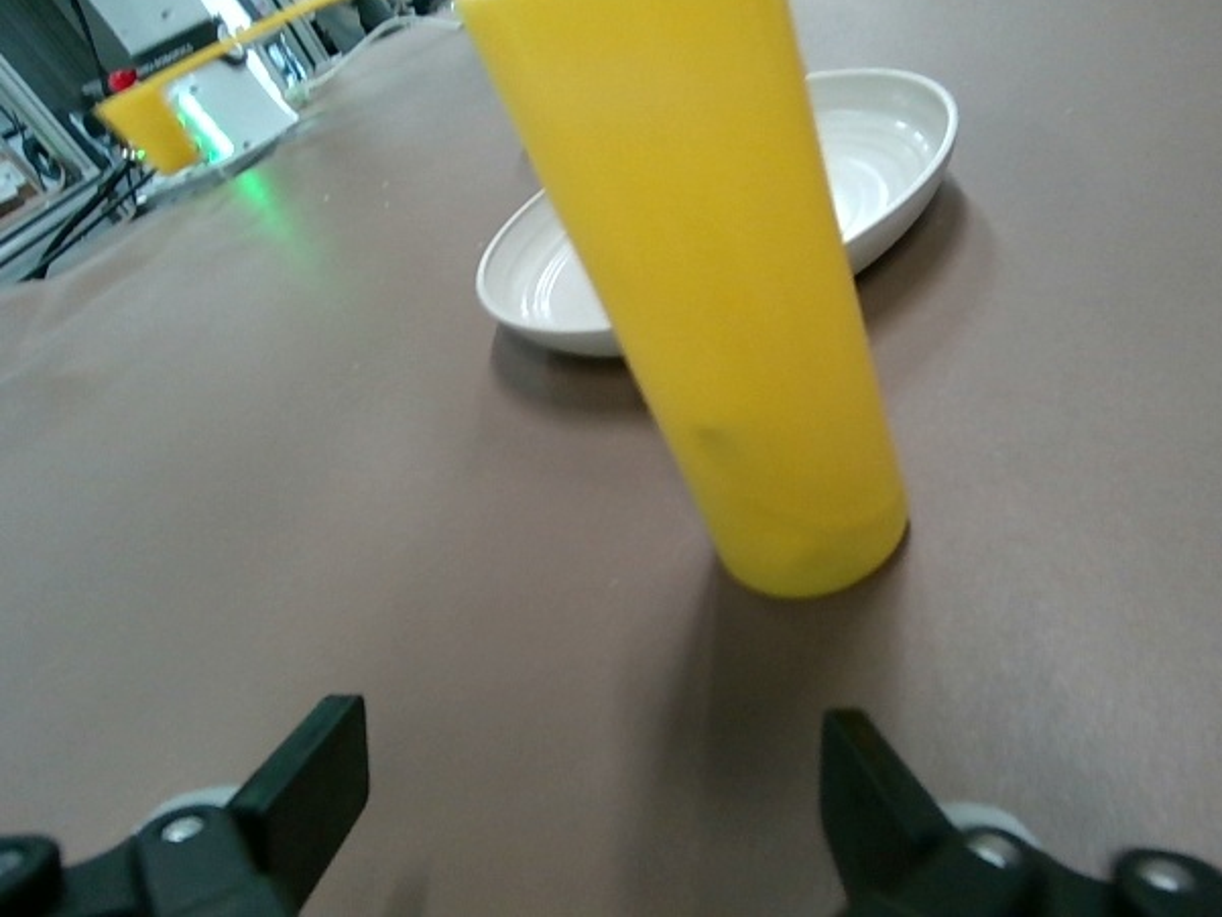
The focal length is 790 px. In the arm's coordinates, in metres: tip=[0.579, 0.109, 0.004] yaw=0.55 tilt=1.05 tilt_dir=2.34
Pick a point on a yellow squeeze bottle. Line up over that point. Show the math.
Yellow squeeze bottle: pixel (643, 57)
Going straight down, the gripper lands at: (617, 735)
Gap right in the picture ~ 0.054 m
Gap up in the picture ~ 0.021 m
Picture right, in the arm's axes = (cos(yaw), sin(yaw)) = (cos(0.55), sin(0.55)) = (0.853, 0.523)
Picture up, in the arm's axes = (-sin(yaw), cos(yaw)) = (-0.523, 0.853)
Move = gap right * picture right + gap up * picture up = 0.054 * (0.853, 0.523) + 0.021 * (-0.523, 0.853) = (0.035, 0.046) m
Target = tip + move = (0.579, 0.109) + (0.035, 0.046) = (0.614, 0.155) m
Distance to move = sqrt(0.035**2 + 0.046**2) = 0.058 m
Lined up before the move (within 0.02 m)? 0.058 >= 0.02, so no
